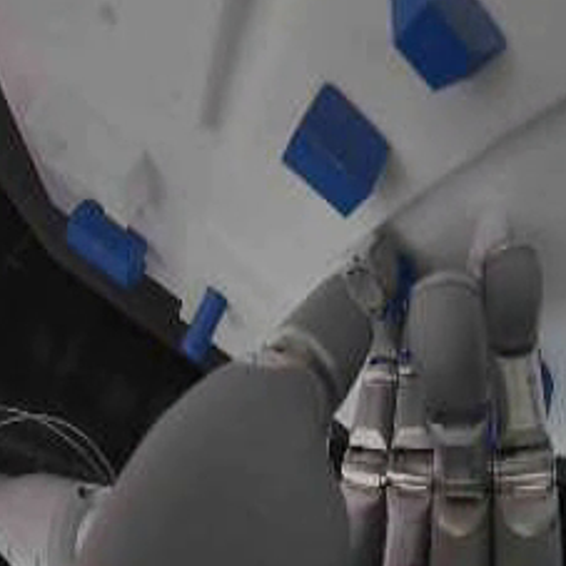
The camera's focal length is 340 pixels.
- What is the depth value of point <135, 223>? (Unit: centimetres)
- Estimated at 23.7 centimetres.
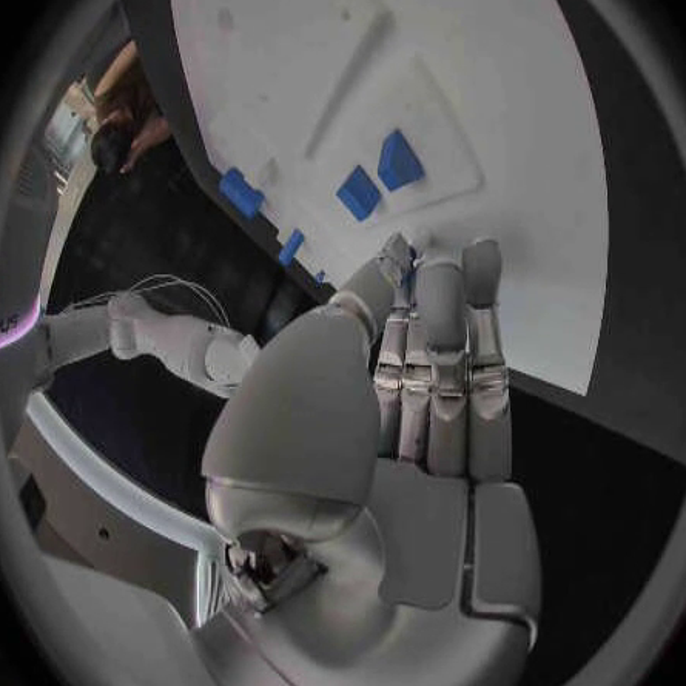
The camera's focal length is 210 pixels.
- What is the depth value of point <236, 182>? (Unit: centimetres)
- Estimated at 22.3 centimetres.
